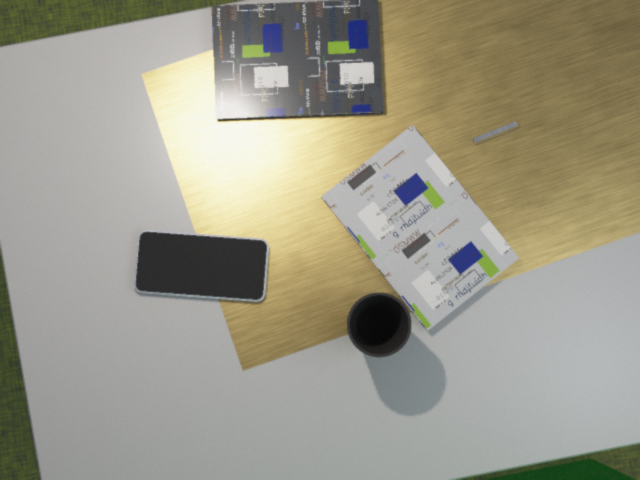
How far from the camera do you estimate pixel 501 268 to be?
132.9 cm

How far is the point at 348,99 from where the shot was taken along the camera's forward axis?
1341 millimetres

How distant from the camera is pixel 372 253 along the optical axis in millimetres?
1330

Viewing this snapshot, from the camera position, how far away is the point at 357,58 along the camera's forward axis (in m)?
1.345

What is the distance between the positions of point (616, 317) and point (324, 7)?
473mm

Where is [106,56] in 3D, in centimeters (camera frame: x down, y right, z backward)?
(-20.7, -24.0, -136.0)

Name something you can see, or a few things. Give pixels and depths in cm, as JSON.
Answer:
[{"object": "book", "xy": [297, 59], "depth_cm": 134.5}]

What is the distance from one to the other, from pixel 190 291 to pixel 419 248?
257 millimetres

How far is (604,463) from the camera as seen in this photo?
2262mm

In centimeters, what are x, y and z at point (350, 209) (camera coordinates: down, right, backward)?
(-3.4, 3.4, -133.4)

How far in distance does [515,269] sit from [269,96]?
1.096 ft

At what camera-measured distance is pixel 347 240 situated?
4.409 feet

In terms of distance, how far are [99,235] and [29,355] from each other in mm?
153

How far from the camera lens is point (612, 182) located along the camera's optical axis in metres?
1.349

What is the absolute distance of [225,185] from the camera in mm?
1348
